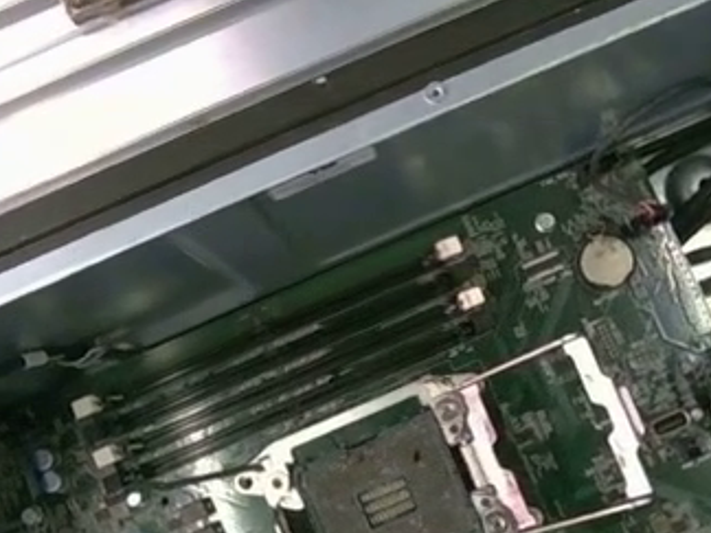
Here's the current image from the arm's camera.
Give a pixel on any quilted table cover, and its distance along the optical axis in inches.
I don't see any quilted table cover in this image.

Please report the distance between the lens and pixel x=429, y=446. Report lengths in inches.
Pixel x=429, y=446 appears at a camera distance of 12.8 inches.

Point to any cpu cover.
x=571, y=435

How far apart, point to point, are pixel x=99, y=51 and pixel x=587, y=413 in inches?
The vector from pixel x=99, y=51 to pixel x=587, y=413 has a length of 10.1 inches.

